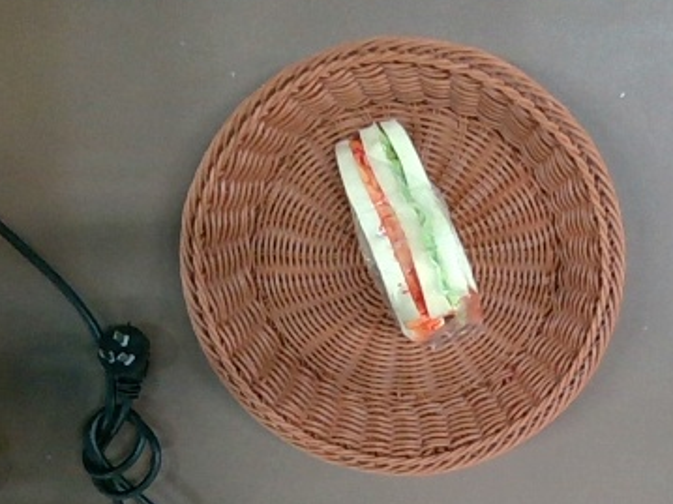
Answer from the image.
To put the basket at (269,351) at the sandwich, which way in the frame must it move? Answer with up or down.
Answer:
up
To get to the sandwich, must the basket at (269,351) move right or left in the picture?
Answer:
right
Does the basket at (269,351) have a width smaller than 10 centimeters? Answer yes or no.
Answer:
no
